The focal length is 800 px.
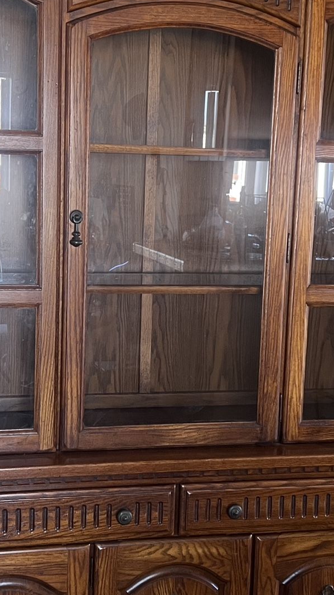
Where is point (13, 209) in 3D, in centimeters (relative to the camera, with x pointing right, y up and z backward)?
(-35, 20, -181)

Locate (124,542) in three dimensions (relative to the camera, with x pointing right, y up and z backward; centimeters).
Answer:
(-10, -58, -192)

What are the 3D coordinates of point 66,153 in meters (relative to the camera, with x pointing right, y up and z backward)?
(-0.23, 0.33, -1.80)

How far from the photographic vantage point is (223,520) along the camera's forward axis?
6.46ft

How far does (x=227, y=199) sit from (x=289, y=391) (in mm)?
503

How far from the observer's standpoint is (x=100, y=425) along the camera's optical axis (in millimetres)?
1914

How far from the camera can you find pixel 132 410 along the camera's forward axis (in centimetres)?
200

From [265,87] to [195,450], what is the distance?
2.95 ft

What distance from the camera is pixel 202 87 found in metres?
1.96

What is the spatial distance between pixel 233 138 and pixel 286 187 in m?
0.18

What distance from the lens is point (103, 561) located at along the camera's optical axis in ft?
6.25

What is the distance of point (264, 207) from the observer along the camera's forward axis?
197 cm

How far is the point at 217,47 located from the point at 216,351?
760mm

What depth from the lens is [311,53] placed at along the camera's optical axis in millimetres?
1912

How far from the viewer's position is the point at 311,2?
6.21 ft

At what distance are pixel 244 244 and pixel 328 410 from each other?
0.48 meters

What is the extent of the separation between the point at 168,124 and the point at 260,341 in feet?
1.92

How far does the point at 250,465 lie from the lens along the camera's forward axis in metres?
1.95
